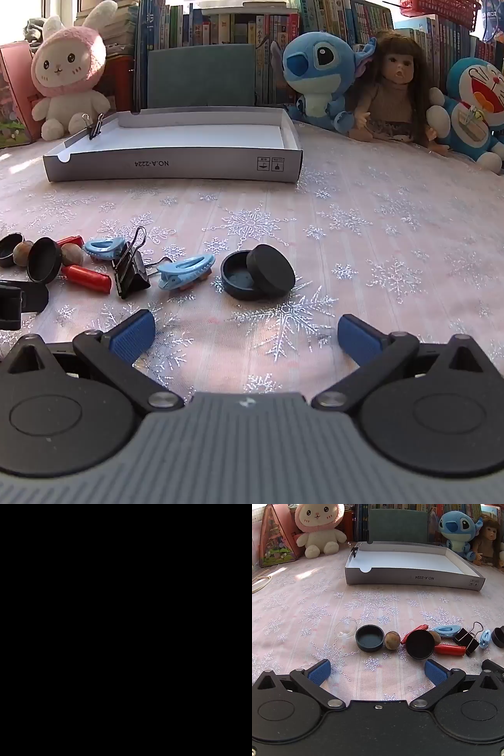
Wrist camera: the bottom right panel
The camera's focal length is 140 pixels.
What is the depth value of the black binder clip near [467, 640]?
Its depth is about 0.16 m.
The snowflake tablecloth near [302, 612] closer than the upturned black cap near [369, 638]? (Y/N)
N
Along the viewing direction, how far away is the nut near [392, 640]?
Looks like 0.16 m.
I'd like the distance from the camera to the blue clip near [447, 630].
Around 0.18 m.
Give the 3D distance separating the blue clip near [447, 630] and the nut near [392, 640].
~0.08 m
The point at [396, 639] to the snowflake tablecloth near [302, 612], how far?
That's roughly 0.15 m.
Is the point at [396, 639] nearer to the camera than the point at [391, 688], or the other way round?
The point at [391, 688] sits closer.
